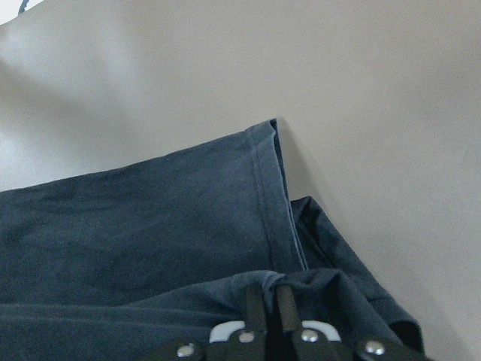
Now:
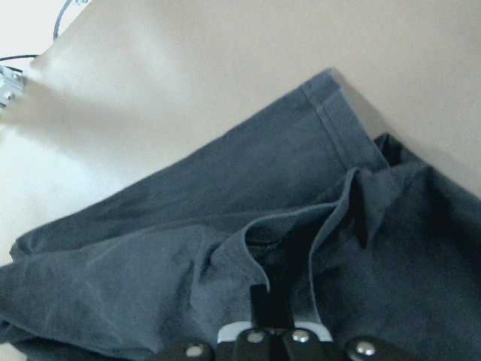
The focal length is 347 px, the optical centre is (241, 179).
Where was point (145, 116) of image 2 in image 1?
[92, 112]
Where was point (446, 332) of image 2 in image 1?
out of view
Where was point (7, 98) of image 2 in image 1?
out of view
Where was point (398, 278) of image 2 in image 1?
hidden
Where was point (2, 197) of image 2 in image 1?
out of view
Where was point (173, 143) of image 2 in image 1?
[114, 143]
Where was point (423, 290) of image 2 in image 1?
hidden
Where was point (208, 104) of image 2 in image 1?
[156, 114]
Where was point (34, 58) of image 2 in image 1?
out of view
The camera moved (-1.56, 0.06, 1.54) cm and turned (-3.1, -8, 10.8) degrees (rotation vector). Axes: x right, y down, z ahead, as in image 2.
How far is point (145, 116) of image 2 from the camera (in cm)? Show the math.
Same point in image 1: (92, 112)
Lens distortion: small
Corrected for the turn = (92, 112) rotated by (3.1, 8, -10.8) degrees = (134, 120)
Parallax in x = 134 - 145 = -11 px
Pixels from centre = 134 - 241 = -107 px
Depth = (focal length * move right - pixels from centre * move ahead) / parallax = (347 * (-1.56) - (-107) * 1.54) / (-11) = (-541.32 - (-164.78)) / (-11) = -376.54 / (-11) = 34.2 cm
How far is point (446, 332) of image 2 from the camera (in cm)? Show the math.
Same point in image 1: out of view, so can't triangulate
Estimated depth: about 17.7 cm
